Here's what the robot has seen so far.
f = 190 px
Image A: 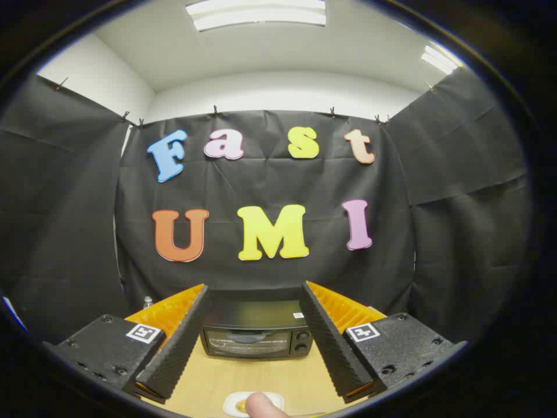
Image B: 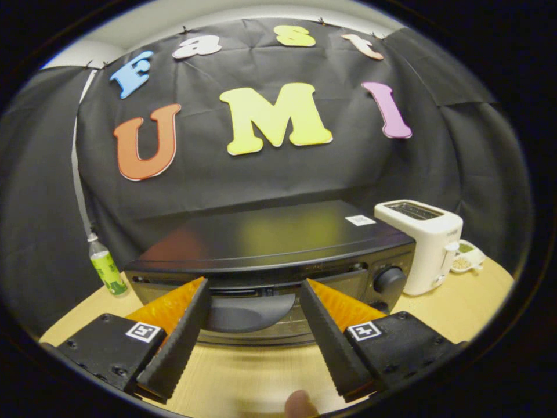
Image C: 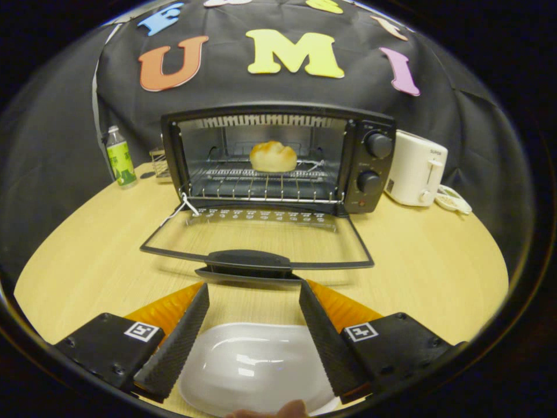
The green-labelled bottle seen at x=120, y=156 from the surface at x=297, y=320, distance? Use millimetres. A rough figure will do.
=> 550mm
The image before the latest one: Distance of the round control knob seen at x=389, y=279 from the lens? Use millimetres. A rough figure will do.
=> 150mm
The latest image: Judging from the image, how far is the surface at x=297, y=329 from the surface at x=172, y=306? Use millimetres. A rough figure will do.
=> 115mm
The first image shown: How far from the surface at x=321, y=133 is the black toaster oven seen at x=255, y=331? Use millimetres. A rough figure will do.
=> 1253mm
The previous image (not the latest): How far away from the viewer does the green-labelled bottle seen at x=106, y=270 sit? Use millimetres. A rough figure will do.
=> 290mm
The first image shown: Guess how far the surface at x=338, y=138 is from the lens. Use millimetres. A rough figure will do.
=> 1157mm
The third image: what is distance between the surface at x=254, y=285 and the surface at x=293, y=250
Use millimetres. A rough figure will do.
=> 77mm
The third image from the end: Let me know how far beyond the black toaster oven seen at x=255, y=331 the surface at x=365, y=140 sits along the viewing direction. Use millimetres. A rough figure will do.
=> 736mm
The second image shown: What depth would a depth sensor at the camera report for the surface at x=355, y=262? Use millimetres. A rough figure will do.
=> 152mm
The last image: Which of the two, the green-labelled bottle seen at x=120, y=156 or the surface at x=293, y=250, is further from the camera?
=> the green-labelled bottle seen at x=120, y=156
